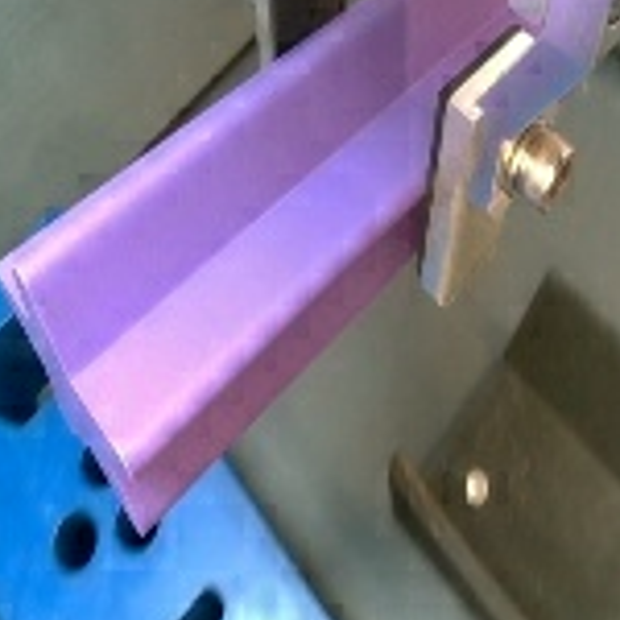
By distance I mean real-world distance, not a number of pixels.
Could you work out the distance between pixel [2, 365] and pixel [601, 84]? Use a full sentence.
Answer: The actual distance between pixel [2, 365] and pixel [601, 84] is close to 33 centimeters.
How do pixel [411, 568] and pixel [299, 183] compare, which is closer to the camera? Use a full sentence.
Answer: Of pixel [299, 183] and pixel [411, 568], the one nearer the lens is pixel [299, 183].
Could you estimate how far pixel [601, 84] is from the camera? Use a full sentence.
Answer: The distance from the camera to pixel [601, 84] comes out to 35 centimeters.
Given pixel [159, 55] and pixel [237, 200], return the one closer to the camera. Use a full sentence.
Answer: In this photo, of pixel [159, 55] and pixel [237, 200], the one closer to the camera is pixel [237, 200].
Depth estimate for pixel [2, 365], please. Tell me briefly.
Answer: Pixel [2, 365] is at a depth of 31 centimeters.
